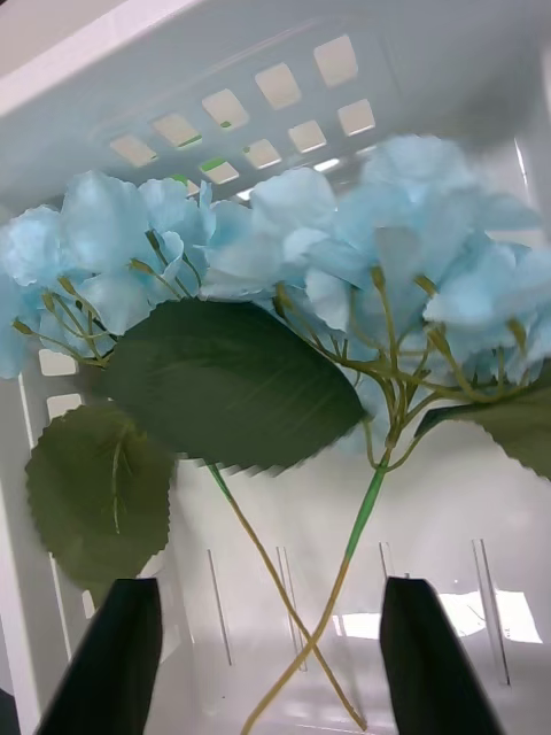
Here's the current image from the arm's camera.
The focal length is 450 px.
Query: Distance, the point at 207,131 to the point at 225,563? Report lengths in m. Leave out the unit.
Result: 0.241
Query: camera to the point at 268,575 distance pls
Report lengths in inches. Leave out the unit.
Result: 10.5
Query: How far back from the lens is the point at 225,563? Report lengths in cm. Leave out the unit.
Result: 27.7
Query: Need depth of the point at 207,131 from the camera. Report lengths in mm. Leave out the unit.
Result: 208
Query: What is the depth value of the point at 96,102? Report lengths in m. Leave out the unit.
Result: 0.182
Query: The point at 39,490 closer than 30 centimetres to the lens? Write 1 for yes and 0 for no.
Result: 1
